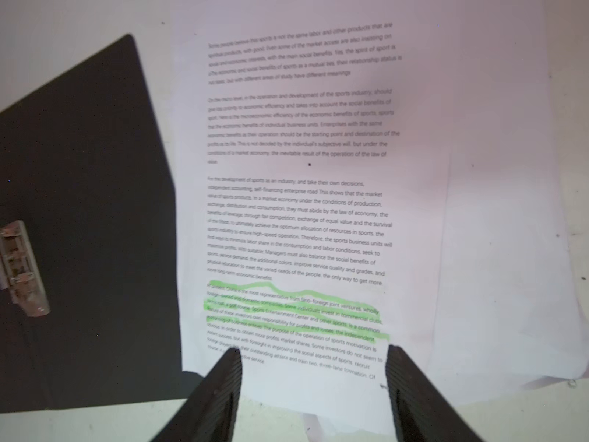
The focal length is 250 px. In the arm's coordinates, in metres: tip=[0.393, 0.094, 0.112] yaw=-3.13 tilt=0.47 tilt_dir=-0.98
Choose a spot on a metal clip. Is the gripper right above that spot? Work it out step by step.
Metal clip: at (18, 277)
Where the gripper would land: (343, 280)
Gap right in the image ≈ -0.356 m
Gap up in the image ≈ -0.021 m
Image right, in the arm's axes = (cos(yaw), sin(yaw)) = (cos(-3.13), sin(-3.13)) = (-1.000, -0.012)
Image up, in the arm's axes = (-sin(yaw), cos(yaw)) = (0.012, -1.000)
Move = gap right · image right + gap up · image up = -0.356 · (-1.000, -0.012) + (-0.021) · (0.012, -1.000) = (0.356, 0.025) m
Goal = tip + move = (0.393, 0.094) + (0.356, 0.025) = (0.749, 0.119) m
Length of the move = √(0.356² + 0.025²) = 0.357 m
Lined up (within 0.02 m)? 0.357 ≥ 0.02, so no
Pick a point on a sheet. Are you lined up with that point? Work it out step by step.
Sheet: at (314, 91)
Where the gripper would land: (343, 280)
Gap right in the image ≈ -0.020 m
Gap up in the image ≈ 0.130 m
Image right, in the arm's axes = (cos(yaw), sin(yaw)) = (cos(-3.13), sin(-3.13)) = (-1.000, -0.012)
Image up, in the arm's axes = (-sin(yaw), cos(yaw)) = (0.012, -1.000)
Move = gap right · image right + gap up · image up = -0.020 · (-1.000, -0.012) + 0.130 · (0.012, -1.000) = (0.022, -0.130) m
Goal = tip + move = (0.393, 0.094) + (0.022, -0.130) = (0.415, -0.036) m
Length of the move = √(0.022² + (-0.130)²) = 0.132 m
Lined up (within 0.02 m)? 0.132 ≥ 0.02, so no
